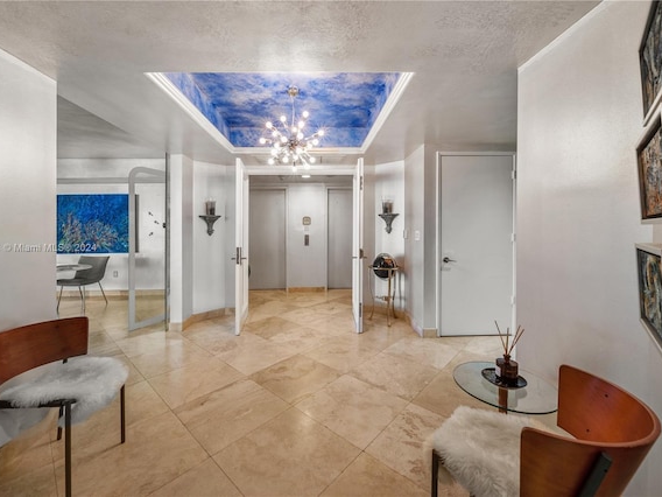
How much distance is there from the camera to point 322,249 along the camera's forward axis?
6.10m

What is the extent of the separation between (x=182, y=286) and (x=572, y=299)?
397 cm

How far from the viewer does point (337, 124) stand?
371 centimetres

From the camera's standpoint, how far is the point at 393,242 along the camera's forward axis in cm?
438

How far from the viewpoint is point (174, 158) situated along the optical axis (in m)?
3.66

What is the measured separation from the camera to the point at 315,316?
436 centimetres

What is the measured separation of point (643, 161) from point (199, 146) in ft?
12.1

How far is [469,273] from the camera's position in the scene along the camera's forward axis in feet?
11.5

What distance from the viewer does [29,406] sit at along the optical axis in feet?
4.23

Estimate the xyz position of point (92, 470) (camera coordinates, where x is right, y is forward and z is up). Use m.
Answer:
(-1.33, 1.48, -1.24)

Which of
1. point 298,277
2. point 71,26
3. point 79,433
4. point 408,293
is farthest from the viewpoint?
point 298,277

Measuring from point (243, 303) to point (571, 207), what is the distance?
3580 mm

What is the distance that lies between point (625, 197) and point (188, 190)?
420 cm

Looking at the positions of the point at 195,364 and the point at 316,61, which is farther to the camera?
the point at 195,364

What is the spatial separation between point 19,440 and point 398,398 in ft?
8.16

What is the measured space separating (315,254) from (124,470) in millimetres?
4810

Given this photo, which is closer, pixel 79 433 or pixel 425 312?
pixel 79 433

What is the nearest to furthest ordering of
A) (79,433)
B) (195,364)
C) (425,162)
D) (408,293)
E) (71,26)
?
1. (71,26)
2. (79,433)
3. (195,364)
4. (425,162)
5. (408,293)

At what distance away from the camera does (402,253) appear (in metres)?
4.25

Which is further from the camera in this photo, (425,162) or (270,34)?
(425,162)

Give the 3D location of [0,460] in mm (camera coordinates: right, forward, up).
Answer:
(-1840, 1463, -1177)

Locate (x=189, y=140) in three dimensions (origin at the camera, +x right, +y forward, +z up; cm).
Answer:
(-164, 313, 124)

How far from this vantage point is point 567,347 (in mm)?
1493
